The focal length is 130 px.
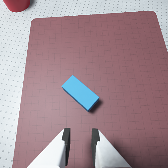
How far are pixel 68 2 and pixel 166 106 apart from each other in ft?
0.834

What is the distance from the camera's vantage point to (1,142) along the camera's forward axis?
0.175 meters

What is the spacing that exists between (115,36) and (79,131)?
0.165 metres

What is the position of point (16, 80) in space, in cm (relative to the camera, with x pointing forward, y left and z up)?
(20.5, 10.7, 0.6)

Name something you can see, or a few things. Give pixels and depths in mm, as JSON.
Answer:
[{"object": "block", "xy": [80, 93], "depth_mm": 170}]

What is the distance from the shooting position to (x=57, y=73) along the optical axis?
0.203m

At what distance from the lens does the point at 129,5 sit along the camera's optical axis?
0.248 metres

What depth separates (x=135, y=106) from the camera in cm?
18.1

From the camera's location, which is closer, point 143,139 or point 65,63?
point 143,139

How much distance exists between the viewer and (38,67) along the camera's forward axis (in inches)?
8.20

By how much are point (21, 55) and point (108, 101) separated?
16.3 centimetres

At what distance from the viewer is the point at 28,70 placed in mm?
207

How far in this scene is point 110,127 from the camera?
0.569ft

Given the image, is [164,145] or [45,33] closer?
[164,145]

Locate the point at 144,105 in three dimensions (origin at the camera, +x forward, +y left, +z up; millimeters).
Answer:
(181, -84, -30)

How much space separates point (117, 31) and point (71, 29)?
83mm

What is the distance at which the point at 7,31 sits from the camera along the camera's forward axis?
0.240 metres

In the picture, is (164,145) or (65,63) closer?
(164,145)
